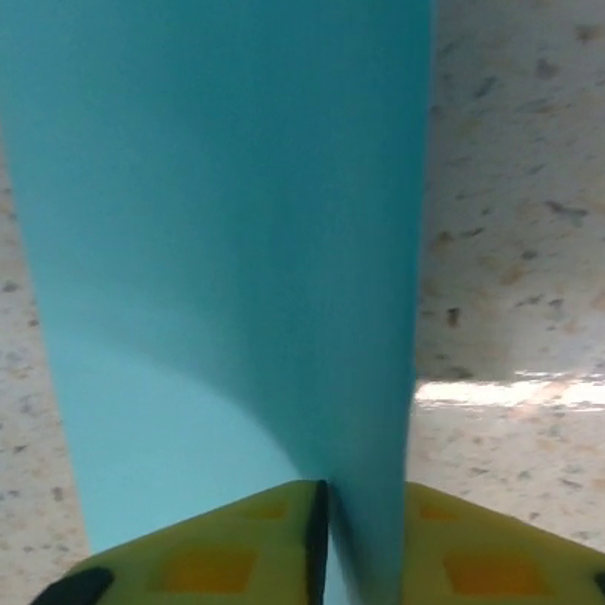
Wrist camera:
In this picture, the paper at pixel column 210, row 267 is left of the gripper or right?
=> left
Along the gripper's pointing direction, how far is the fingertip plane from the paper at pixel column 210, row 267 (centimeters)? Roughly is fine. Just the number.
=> 3
